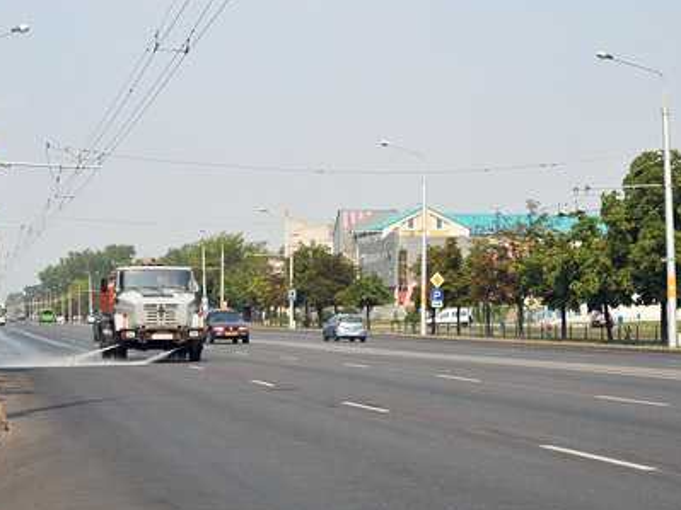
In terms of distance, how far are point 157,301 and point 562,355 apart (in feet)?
47.1

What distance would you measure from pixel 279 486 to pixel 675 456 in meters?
4.09

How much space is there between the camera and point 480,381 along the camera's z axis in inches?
900

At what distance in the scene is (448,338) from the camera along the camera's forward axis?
2443 inches

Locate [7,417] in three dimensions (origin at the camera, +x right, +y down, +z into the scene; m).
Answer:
(-4.92, 2.40, 16.20)

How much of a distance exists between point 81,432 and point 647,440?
6.92 meters

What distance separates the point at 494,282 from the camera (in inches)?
2539

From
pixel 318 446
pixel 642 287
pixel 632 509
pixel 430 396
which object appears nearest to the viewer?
pixel 632 509

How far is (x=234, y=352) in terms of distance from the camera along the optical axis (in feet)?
135

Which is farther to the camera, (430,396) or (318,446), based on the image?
(430,396)

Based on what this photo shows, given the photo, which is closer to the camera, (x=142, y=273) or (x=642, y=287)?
(x=142, y=273)

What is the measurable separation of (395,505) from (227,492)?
1.57 m

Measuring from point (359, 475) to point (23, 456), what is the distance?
4.00 metres

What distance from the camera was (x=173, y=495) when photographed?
9024mm

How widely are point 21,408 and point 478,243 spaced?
53.4 metres

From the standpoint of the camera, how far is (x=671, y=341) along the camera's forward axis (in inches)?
1727

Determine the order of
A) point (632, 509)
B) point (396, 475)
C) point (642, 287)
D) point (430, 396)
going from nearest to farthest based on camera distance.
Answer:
1. point (632, 509)
2. point (396, 475)
3. point (430, 396)
4. point (642, 287)

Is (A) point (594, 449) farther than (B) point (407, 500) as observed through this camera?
Yes

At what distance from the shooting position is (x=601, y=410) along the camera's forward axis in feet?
52.5

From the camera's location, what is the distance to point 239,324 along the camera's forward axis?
55.4 meters

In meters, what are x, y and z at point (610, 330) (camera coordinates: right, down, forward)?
(12.72, 3.55, 52.75)

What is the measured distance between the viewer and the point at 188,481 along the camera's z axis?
974cm

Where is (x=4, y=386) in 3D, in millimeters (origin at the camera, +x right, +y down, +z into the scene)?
(-7111, 2779, 23189)
